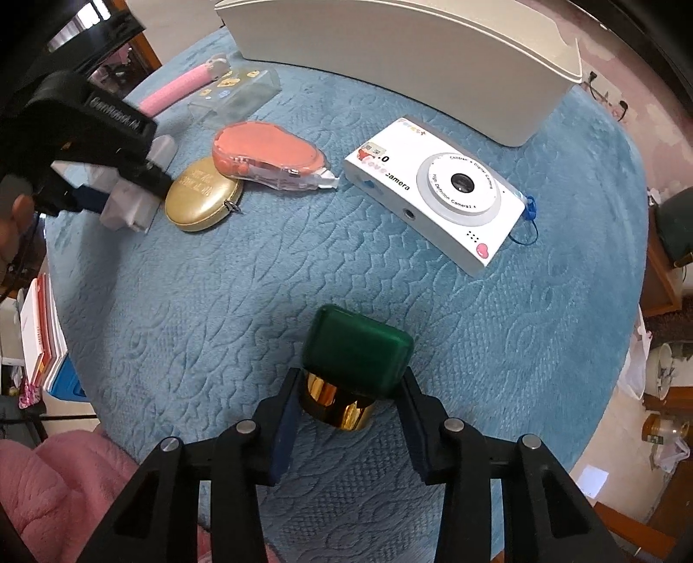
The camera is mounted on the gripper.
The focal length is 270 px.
depth from camera for the surface at (328, 246)
Use centimetres. Round it. Answer in JSON. Answer: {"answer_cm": 13}
Range to the surface at (542, 140) in centimetres? Round it. Answer in JSON. Answer: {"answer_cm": 14}
How far is the surface at (490, 428) to the surface at (509, 301) in centimetres? Round it. Answer in JSON. Answer: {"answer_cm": 7}
From the camera, how far is the surface at (509, 301) in centimetres? Round it. Answer in JSON. Answer: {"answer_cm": 12}
Calculate the distance from the surface at (322, 484) to the surface at (551, 397). Use centimetres. Round it. Answer in JSON. Answer: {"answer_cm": 13}
